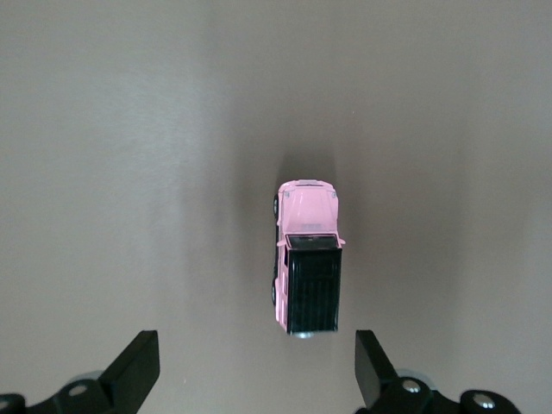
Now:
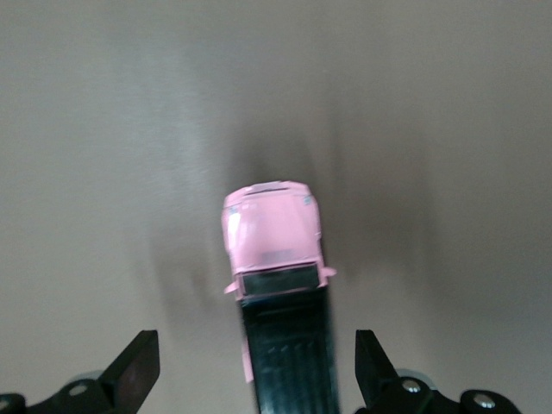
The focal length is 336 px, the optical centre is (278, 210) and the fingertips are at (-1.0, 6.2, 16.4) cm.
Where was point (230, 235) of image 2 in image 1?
[283, 210]
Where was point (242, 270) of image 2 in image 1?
[289, 233]
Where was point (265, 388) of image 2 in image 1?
[295, 306]
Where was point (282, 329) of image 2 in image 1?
[312, 271]
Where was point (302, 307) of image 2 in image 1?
[327, 258]
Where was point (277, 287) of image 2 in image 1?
[311, 245]
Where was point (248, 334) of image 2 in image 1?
[289, 272]
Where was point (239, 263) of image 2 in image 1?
[287, 228]
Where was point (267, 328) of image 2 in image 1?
[303, 269]
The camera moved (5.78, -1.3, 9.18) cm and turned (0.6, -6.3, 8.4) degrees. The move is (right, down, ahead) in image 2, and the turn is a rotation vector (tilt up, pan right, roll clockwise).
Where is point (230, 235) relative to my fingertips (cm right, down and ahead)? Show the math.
In image 1: (283, 210)
Lens distortion: small
With the camera's turn undone = (283, 210) rotated by (-0.6, 6.3, -8.4) degrees = (320, 210)
Disparity in x = 320 - 230 = 90 px
Pixels from centre = 320 - 278 = 42 px
Depth = (focal length · move right - pixels from centre · move ahead) / disparity = (336 · 5.78 - 42 · 9.18) / 90 = (1942.08 - 385.56) / 90 = 1556.52 / 90 = 17.3 cm
Right of the camera = (x - centre x) · depth / focal length = (230 - 278) · 17.3 / 336 = -2.5 cm
Down from the camera = (y - centre y) · depth / focal length = (235 - 210) · 17.3 / 336 = 1.3 cm
From the fingertips = (right, down, depth) - fingertips = (-2.5, 1.3, 17.3) - (-1.0, 6.2, 16.4) = (-1.5, -4.9, 0.9) cm
Would closing now pinch that exact spot? no
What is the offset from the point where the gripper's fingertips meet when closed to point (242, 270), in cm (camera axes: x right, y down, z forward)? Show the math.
In image 1: (289, 233)
Lens distortion: small
With the camera's turn undone = (289, 233) rotated by (-0.6, 6.3, -8.4) degrees = (330, 232)
Disparity in x = 330 - 242 = 88 px
Pixels from centre = 330 - 278 = 52 px
Depth = (focal length · move right - pixels from centre · move ahead) / disparity = (336 · 5.78 - 52 · 9.18) / 88 = (1942.08 - 477.36) / 88 = 1464.72 / 88 = 16.6 cm
Right of the camera = (x - centre x) · depth / focal length = (242 - 278) · 16.6 / 336 = -1.8 cm
Down from the camera = (y - centre y) · depth / focal length = (270 - 210) · 16.6 / 336 = 3.0 cm
From the fingertips = (right, down, depth) - fingertips = (-1.8, 3.0, 16.6) - (-1.0, 6.2, 16.4) = (-0.8, -3.2, 0.2) cm
Would closing now pinch that exact spot? no
